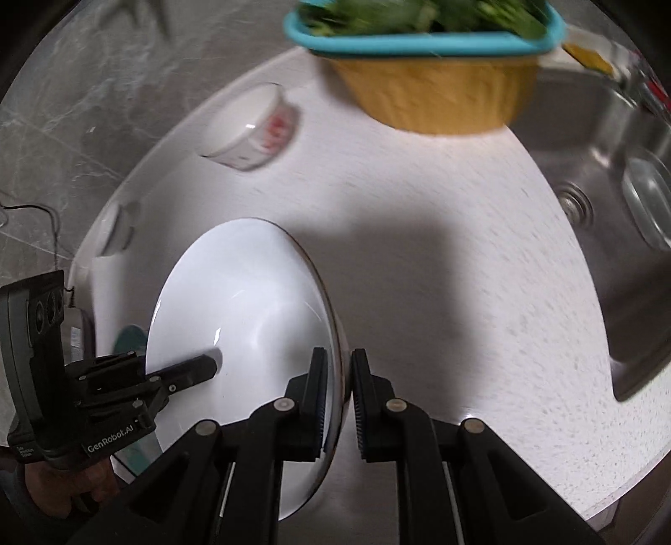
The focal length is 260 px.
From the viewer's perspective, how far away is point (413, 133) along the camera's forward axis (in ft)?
0.69

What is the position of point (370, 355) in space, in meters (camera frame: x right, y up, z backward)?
(0.025, -0.046, -0.182)

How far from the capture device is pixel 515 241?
0.525 feet

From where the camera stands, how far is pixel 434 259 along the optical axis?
18.1cm

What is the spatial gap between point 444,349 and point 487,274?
0.06m

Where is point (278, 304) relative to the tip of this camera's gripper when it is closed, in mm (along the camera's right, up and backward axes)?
(-40, 28, -42)

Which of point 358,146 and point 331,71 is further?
point 331,71

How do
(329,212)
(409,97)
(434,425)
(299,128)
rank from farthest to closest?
(299,128) > (329,212) > (409,97) > (434,425)

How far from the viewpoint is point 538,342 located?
0.457 feet

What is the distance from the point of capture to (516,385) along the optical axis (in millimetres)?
138

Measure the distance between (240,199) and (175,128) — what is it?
0.756 feet

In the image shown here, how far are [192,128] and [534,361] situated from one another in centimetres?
52.2

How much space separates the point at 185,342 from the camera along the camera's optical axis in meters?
0.16

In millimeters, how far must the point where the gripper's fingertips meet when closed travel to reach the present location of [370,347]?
59

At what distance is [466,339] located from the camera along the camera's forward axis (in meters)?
0.16

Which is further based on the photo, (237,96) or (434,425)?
(237,96)

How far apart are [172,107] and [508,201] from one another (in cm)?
46.7

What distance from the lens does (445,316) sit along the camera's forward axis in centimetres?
17.0

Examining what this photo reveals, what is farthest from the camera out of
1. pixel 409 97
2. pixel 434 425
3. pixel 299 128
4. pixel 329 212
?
pixel 299 128

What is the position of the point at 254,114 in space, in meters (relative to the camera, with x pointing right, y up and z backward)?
(-0.110, 0.240, -0.272)

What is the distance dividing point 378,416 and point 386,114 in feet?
0.81

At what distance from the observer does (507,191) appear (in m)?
0.17

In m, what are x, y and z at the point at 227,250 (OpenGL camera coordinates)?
(-0.069, 0.026, -0.150)

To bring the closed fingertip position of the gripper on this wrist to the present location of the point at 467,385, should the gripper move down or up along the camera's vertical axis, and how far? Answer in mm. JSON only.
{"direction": "down", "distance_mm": 28}

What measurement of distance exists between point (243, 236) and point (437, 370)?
0.15 metres

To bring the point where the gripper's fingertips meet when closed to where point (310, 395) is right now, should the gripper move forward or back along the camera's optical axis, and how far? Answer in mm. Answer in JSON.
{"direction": "back", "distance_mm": 45}

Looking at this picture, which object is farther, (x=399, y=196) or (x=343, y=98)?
(x=343, y=98)
